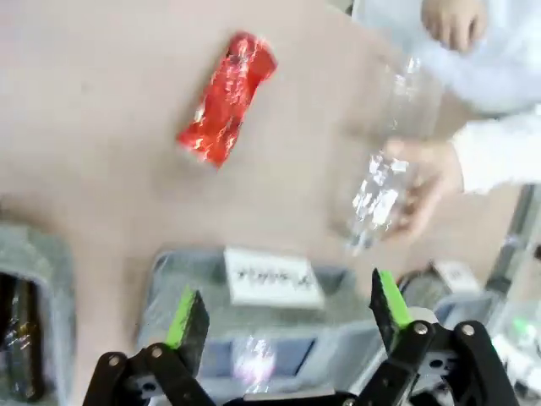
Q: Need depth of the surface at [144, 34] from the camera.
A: 0.247 m
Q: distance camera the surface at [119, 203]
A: 0.288 m
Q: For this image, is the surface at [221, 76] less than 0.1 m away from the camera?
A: no
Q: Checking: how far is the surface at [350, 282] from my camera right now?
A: 0.413 m
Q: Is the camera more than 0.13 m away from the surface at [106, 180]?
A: yes
